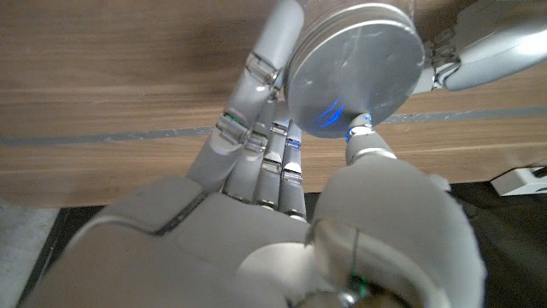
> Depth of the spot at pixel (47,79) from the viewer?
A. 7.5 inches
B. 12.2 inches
A
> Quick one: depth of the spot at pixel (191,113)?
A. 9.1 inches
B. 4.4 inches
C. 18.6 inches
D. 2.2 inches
A
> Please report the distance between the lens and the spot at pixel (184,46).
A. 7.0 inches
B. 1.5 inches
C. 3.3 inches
A
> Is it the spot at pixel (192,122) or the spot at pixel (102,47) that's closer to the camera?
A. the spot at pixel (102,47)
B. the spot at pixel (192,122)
A
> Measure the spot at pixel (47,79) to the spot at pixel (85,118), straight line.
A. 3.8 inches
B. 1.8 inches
B
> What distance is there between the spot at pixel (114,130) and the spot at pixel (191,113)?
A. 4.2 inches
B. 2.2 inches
A
